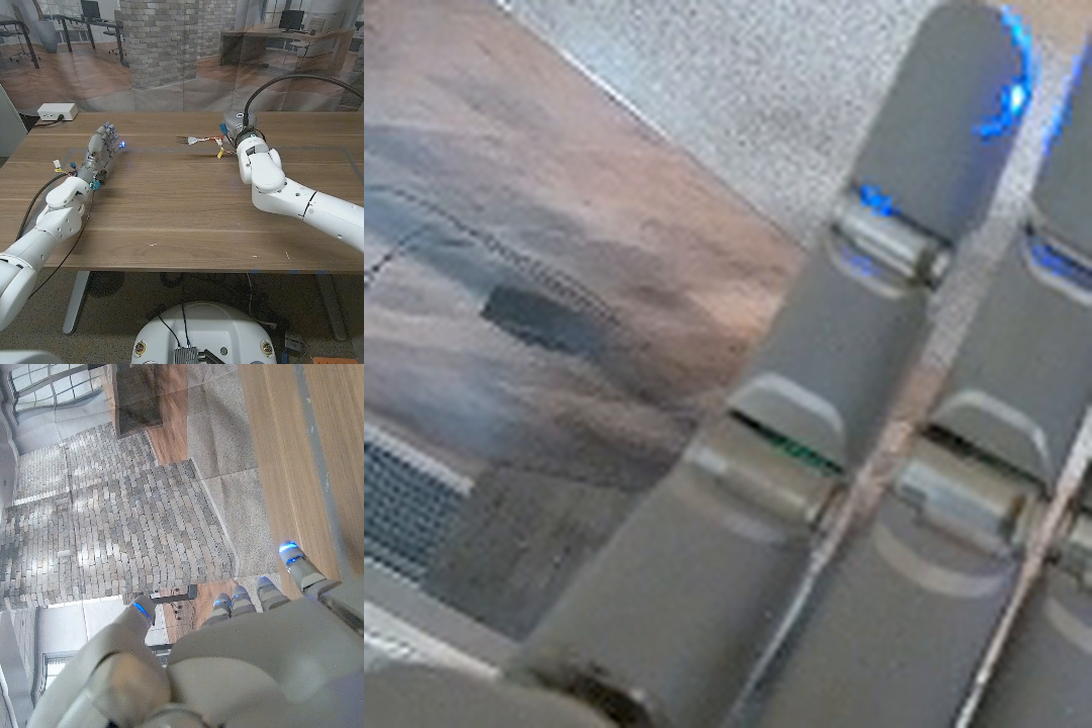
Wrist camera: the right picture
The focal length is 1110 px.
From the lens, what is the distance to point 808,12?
19.19 inches

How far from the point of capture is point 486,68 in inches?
19.33

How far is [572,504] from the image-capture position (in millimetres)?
506

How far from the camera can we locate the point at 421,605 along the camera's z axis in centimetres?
51.0

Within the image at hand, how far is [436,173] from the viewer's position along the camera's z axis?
49.8 centimetres

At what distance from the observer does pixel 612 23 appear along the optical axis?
488 millimetres

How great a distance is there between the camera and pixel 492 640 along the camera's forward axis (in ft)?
1.662
